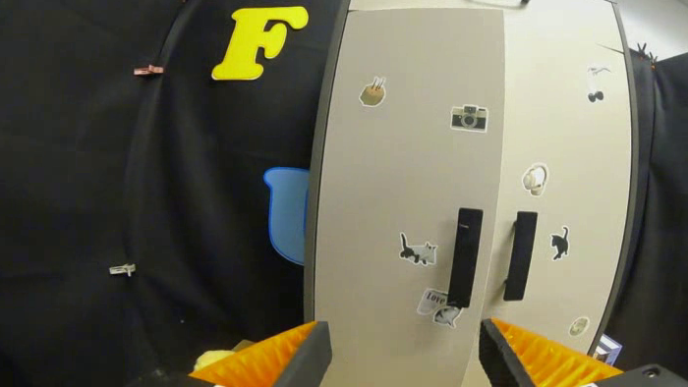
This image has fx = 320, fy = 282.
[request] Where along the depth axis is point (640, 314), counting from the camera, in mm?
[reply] 736 millimetres
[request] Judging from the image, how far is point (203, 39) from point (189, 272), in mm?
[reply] 895 millimetres
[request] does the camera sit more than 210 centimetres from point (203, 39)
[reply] no
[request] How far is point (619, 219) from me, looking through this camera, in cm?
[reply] 35.7 centimetres
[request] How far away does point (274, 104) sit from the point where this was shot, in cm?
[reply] 91.4 centimetres
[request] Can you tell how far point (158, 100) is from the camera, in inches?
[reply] 35.8 inches
